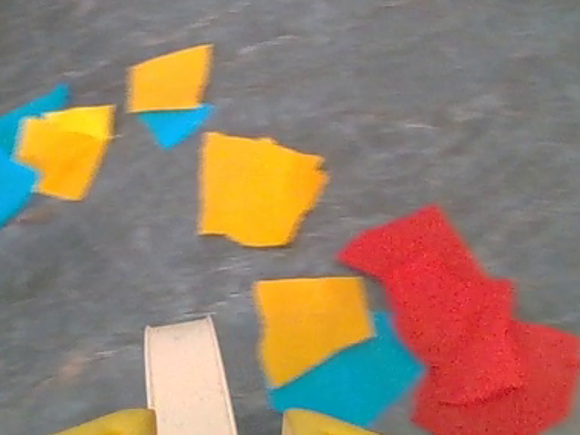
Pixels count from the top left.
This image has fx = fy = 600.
shallower of the spot at 398,19 and the spot at 436,363 ... The spot at 436,363.
nearest pick (the spot at 201,432, the spot at 192,304) ... The spot at 201,432.
distance from camera to the spot at 364,196 ... 0.310 metres.
